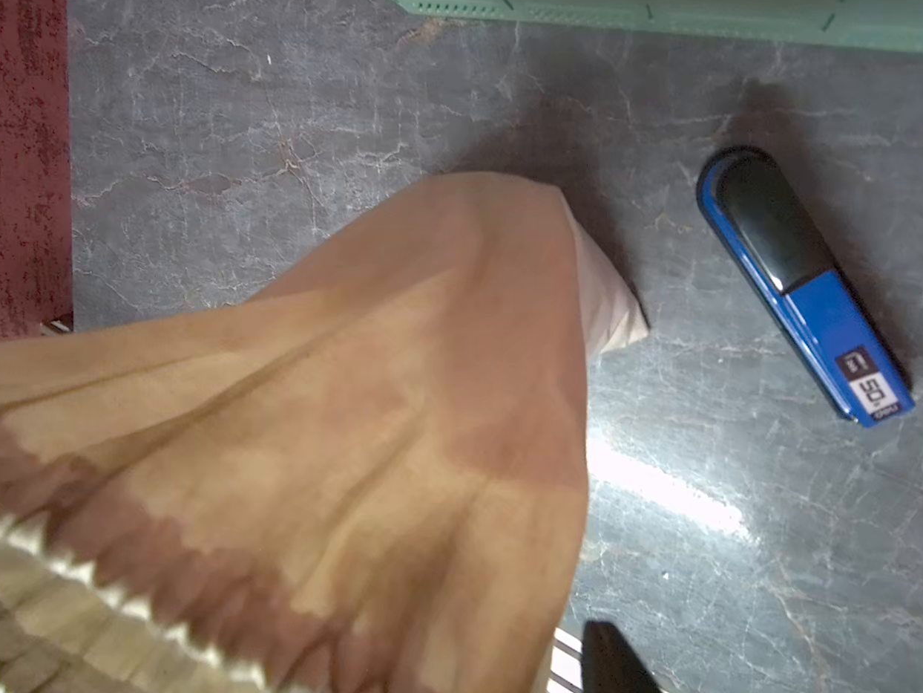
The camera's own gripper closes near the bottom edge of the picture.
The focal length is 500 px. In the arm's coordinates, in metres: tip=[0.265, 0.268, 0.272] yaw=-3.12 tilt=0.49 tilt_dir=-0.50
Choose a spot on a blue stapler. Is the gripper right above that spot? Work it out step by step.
Blue stapler: at (754, 212)
Spot straight below the gripper: (473, 653)
Error right in the picture ~ 0.050 m
Error up in the picture ~ 0.085 m
Picture right, in the arm's axes = (cos(yaw), sin(yaw)) = (cos(-3.12), sin(-3.12)) = (-1.000, -0.022)
Picture up, in the arm's axes = (-sin(yaw), cos(yaw)) = (0.022, -1.000)
Move = error right * picture right + error up * picture up = 0.050 * (-1.000, -0.022) + 0.085 * (0.022, -1.000) = (-0.048, -0.086) m
Target = tip + move = (0.265, 0.268) + (-0.048, -0.086) = (0.217, 0.182) m
Distance to move = sqrt((-0.048)**2 + (-0.086)**2) = 0.098 m
Lined up (within 0.02 m)? 0.098 >= 0.02, so no
